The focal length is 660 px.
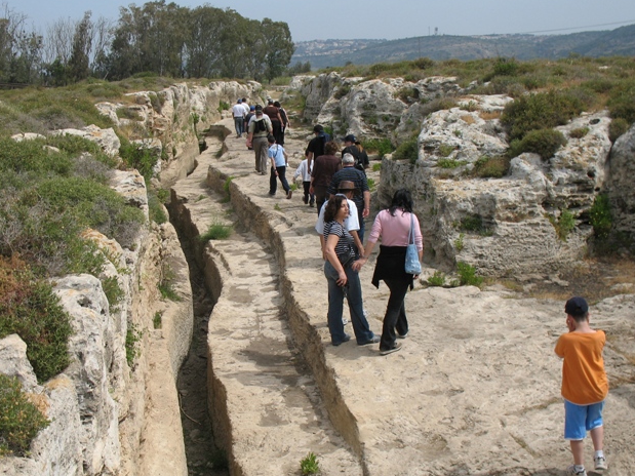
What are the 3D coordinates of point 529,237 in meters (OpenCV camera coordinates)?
(3.40, -0.01, 10.72)

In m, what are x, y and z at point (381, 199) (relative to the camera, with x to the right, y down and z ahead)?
(1.32, -0.80, 13.86)

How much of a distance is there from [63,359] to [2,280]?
34.5 inches

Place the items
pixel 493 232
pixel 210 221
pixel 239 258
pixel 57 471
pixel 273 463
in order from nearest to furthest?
1. pixel 57 471
2. pixel 273 463
3. pixel 493 232
4. pixel 239 258
5. pixel 210 221

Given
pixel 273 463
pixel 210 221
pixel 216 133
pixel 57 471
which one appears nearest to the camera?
pixel 57 471

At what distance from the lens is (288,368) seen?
8777 millimetres

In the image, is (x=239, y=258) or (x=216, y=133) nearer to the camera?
(x=239, y=258)

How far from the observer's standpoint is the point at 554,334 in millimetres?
7924

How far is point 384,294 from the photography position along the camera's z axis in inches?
379

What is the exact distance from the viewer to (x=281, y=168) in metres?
16.0

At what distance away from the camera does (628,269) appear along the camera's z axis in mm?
10501

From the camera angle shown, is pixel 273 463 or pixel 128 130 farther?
pixel 128 130

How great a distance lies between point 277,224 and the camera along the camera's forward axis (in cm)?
1395

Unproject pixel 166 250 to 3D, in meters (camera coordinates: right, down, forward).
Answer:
(-2.96, 0.25, 12.94)

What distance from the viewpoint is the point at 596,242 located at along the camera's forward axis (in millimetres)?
11237

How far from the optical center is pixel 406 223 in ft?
23.2

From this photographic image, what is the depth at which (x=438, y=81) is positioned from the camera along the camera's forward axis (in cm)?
2244

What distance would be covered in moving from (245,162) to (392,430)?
52.3ft

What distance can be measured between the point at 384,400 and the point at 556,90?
29.7 ft

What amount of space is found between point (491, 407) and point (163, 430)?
3.55 m

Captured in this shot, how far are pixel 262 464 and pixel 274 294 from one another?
4.98m

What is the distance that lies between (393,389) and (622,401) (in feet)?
7.25

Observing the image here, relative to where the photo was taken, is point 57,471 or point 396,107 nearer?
point 57,471
